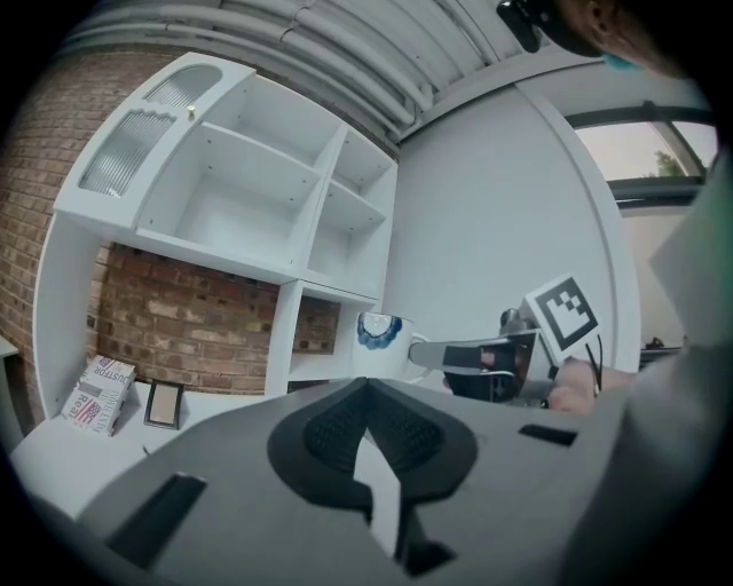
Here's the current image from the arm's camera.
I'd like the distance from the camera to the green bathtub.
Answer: I can't tell, because I don't see any green bathtub.
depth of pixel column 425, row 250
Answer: 91.6 cm
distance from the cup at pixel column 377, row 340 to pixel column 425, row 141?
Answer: 160.0 cm
